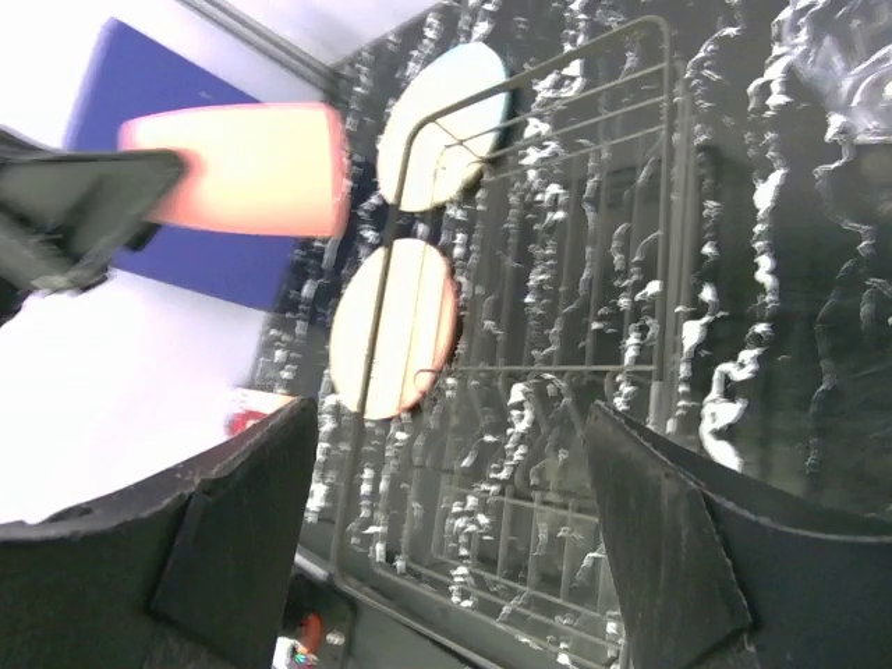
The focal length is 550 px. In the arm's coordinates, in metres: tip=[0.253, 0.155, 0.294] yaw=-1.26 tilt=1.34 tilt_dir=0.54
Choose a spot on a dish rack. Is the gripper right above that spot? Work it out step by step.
Dish rack: pixel (466, 501)
Where the gripper would land: (761, 490)
Offset right in the image ≈ -0.248 m
Offset up in the image ≈ 0.012 m (as if seen from straight overhead; perspective puts the point's pixel below the landing spot)
Image right, in the arm's axes = (cos(yaw), sin(yaw)) = (cos(-1.26), sin(-1.26)) = (0.306, -0.952)
Image up, in the arm's axes = (-sin(yaw), cos(yaw)) = (0.952, 0.306)
Move = offset right × image right + offset up × image up = -0.248 × (0.306, -0.952) + 0.012 × (0.952, 0.306) = (-0.064, 0.240) m
New position = tip + move = (0.253, 0.155) + (-0.064, 0.240) = (0.189, 0.395) m
Distance to move = √((-0.064)² + 0.240²) = 0.248 m
Lined up (within 0.02 m)? 0.248 ≥ 0.02, so no
